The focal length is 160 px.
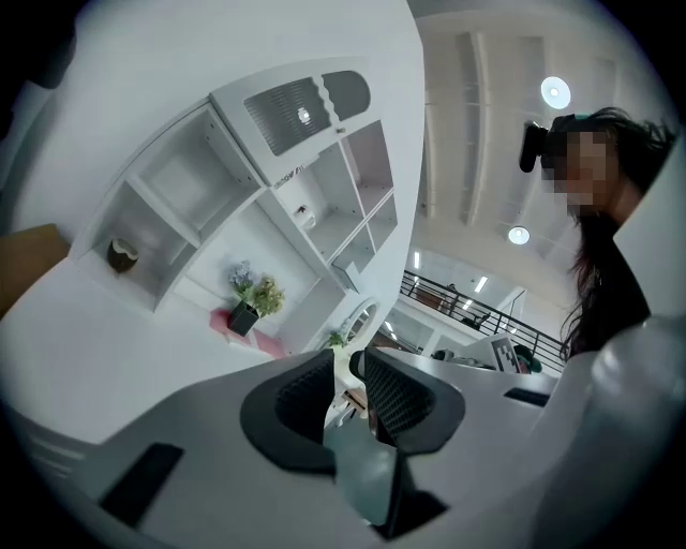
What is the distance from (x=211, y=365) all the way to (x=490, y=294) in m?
7.43

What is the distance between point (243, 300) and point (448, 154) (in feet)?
18.76

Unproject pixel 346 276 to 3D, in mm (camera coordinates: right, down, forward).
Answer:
(7, 21, 760)

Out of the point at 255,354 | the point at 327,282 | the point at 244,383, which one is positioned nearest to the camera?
the point at 244,383

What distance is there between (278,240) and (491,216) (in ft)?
20.02

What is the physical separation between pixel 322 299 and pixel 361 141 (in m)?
0.97

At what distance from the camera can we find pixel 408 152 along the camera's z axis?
1333 millimetres

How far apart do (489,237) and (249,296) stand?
21.697 ft

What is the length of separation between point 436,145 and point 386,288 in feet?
15.19

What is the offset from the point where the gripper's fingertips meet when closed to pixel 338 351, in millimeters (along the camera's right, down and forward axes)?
(-71, 668, 1263)

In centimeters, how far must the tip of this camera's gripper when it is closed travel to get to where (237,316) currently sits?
71.0

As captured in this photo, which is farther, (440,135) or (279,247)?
(440,135)

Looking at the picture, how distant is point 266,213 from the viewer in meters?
0.68

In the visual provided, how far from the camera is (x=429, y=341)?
3.69 metres

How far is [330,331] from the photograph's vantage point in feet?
4.76

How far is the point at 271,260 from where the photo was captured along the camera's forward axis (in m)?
0.79

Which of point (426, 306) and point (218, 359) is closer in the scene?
point (218, 359)

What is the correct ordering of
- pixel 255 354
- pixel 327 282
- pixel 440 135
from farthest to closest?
pixel 440 135 > pixel 327 282 > pixel 255 354

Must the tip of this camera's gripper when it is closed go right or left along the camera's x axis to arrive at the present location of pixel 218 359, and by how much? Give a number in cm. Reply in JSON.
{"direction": "left", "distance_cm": 44.1}

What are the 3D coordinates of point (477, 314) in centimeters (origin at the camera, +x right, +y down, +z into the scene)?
(433.8, 142.0, 435.0)

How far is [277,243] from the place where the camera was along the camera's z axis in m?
0.78

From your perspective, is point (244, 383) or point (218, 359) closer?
point (244, 383)

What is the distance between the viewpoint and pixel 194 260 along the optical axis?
343mm

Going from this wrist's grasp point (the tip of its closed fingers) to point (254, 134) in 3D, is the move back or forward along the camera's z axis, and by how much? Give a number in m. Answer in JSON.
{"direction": "forward", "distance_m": 0.204}

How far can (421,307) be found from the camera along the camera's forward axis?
391.1 centimetres

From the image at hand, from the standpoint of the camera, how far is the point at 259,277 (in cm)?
77.1

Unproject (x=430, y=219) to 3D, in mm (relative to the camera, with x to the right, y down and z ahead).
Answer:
(3302, -2032, 5697)
